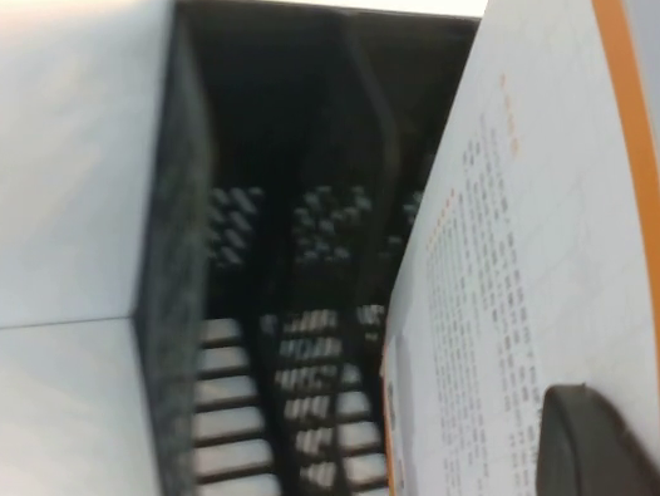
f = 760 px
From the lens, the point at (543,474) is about 111 mm away.
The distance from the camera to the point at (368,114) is 355 mm.
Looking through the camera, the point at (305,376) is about 459 mm away.
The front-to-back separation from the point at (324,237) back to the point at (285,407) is 78 mm.
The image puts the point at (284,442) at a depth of 498 mm.
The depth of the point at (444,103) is 443 mm.
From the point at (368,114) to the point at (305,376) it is 177 mm.
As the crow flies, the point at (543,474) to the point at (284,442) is 403 mm.
